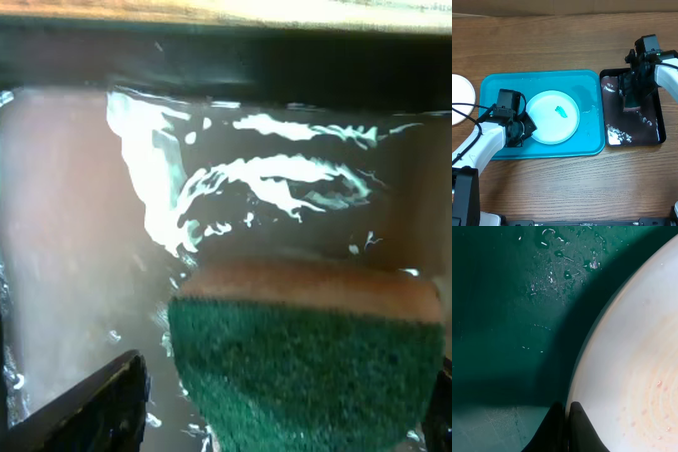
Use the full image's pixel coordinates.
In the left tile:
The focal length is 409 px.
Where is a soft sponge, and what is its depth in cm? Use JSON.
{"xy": [304, 364], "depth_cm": 8.1}
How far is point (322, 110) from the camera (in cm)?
9.3
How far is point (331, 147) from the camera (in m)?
0.095
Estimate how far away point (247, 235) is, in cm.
10.4
